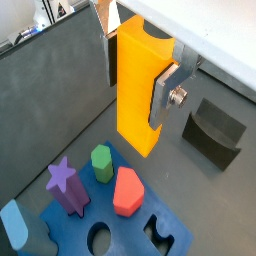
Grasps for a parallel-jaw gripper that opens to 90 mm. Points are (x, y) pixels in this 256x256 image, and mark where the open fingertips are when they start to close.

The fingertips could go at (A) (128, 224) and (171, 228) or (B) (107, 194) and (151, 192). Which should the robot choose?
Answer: B

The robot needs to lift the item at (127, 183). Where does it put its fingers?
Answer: [[109, 195], [148, 195]]

